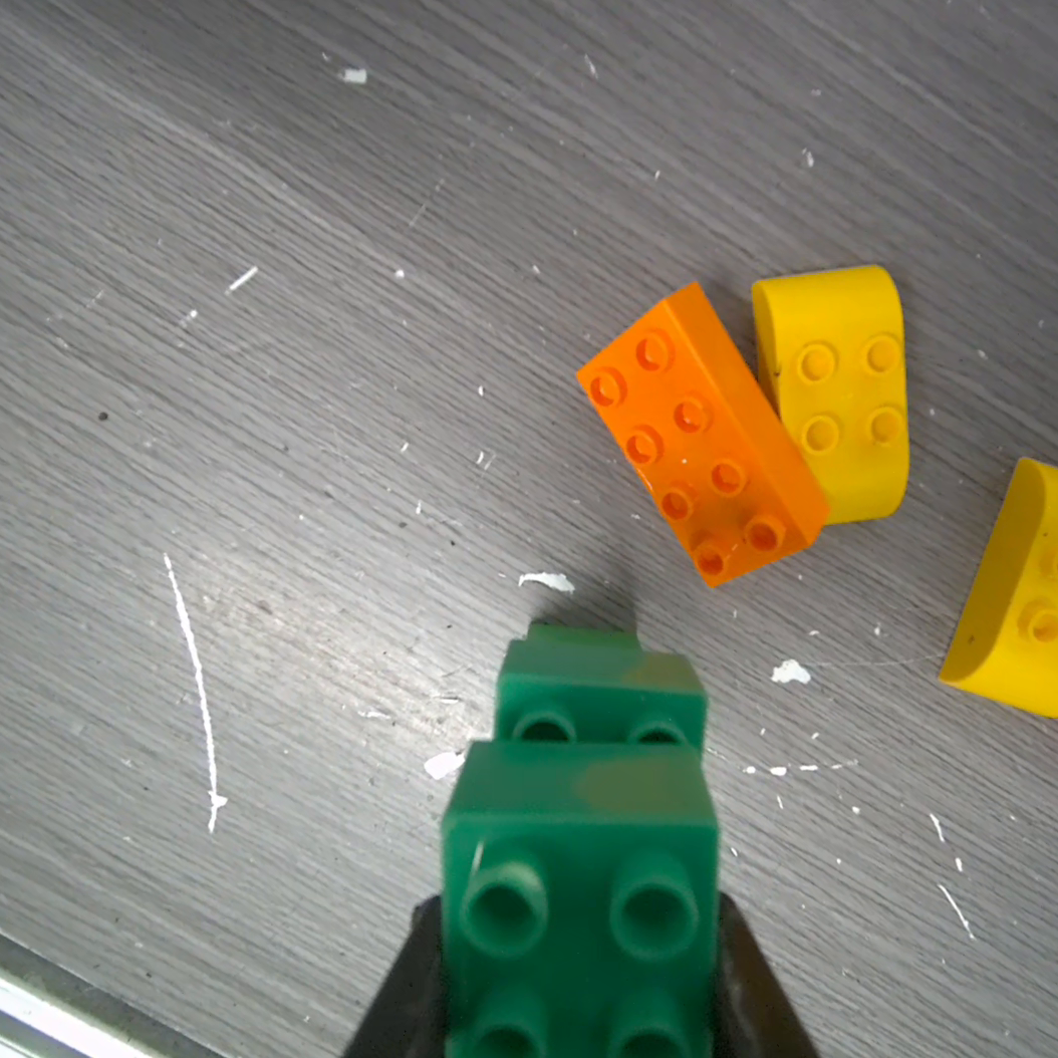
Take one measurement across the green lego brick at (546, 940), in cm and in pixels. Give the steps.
Actual span ≈ 3.2 cm
Endpoints: (443, 940), (716, 940)
Apparent span = 716 − 443 = 273 px
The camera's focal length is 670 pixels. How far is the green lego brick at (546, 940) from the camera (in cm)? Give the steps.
Distance = focal length × actual span ÷ apparent span = 670 × 3.2 ÷ 273 = 7.9 cm
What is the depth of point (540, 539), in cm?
19.2
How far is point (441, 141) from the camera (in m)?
0.178
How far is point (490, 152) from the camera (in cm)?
17.8
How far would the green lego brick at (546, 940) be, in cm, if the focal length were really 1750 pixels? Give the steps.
Distance = focal length × actual span ÷ apparent span = 1750 × 3.2 ÷ 273 = 20.5 cm
